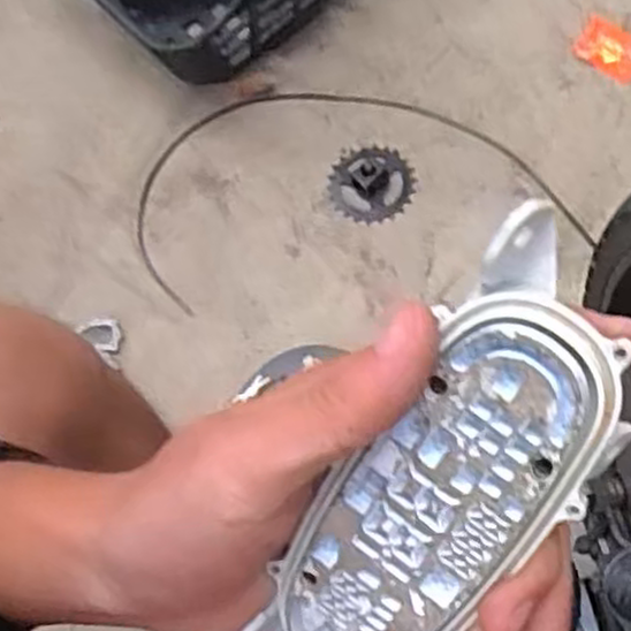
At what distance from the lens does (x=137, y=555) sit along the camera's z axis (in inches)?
8.47

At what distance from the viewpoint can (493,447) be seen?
19.7 centimetres

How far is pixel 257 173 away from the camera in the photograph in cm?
95.7

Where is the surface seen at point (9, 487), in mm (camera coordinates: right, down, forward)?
(-87, 51, 264)

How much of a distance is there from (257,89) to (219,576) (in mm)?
835

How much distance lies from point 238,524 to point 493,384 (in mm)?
67

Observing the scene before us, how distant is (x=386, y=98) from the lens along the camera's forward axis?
3.202 feet

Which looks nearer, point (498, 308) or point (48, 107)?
point (498, 308)

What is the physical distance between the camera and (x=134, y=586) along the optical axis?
0.221 meters

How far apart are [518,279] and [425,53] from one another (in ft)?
2.733

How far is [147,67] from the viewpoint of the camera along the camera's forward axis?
102.0 centimetres

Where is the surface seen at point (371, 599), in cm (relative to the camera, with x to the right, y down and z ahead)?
(1.4, 7.5, 22.2)

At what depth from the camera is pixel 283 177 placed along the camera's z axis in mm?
952

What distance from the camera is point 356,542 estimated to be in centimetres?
22.0

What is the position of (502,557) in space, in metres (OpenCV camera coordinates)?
(0.045, 0.059, 0.203)

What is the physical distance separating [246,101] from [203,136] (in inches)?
2.43

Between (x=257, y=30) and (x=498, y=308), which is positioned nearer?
(x=498, y=308)

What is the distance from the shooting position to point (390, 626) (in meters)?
0.221

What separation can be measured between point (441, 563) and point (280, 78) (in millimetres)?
849

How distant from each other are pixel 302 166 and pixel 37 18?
0.350 meters
